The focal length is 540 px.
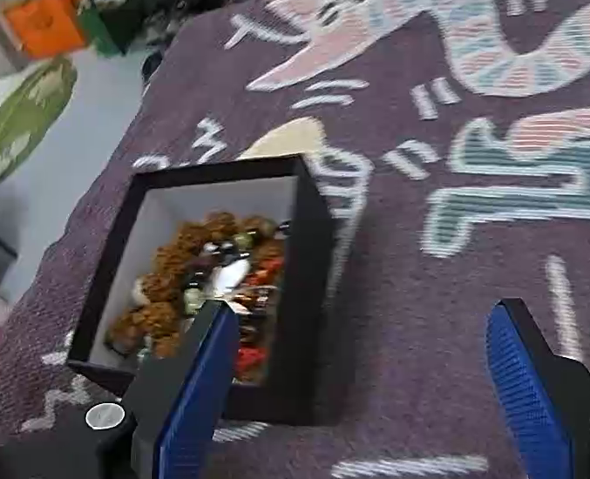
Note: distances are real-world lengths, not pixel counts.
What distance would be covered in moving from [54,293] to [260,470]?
183 millimetres

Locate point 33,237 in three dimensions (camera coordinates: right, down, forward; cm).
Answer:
(-85.6, 1.3, 161.0)

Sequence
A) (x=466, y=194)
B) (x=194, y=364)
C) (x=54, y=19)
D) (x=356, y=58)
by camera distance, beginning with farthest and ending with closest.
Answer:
(x=54, y=19), (x=356, y=58), (x=466, y=194), (x=194, y=364)

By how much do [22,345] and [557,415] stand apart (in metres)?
0.325

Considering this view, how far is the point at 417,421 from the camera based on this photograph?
0.739 ft

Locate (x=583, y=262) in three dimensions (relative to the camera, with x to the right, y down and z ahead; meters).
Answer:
(0.140, 0.014, 0.236)

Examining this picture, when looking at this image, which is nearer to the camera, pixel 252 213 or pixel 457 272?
pixel 457 272

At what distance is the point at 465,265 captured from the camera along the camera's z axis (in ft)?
0.850

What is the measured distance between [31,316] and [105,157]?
1502 millimetres

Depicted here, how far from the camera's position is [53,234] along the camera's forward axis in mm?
1586

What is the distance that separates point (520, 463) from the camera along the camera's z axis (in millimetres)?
199

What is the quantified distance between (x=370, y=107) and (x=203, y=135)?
0.125 meters

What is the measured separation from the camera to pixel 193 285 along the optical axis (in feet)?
0.872

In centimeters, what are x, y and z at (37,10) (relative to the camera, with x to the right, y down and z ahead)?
(-123.1, -100.6, 212.1)

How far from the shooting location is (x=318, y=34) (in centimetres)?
39.9

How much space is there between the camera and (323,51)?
393 millimetres

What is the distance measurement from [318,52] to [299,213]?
20.0 centimetres

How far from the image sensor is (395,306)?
26.1 centimetres

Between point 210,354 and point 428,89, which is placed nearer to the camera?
point 210,354

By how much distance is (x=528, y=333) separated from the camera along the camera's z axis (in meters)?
0.099

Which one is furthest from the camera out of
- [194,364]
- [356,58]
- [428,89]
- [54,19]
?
[54,19]

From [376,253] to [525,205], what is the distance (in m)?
0.084
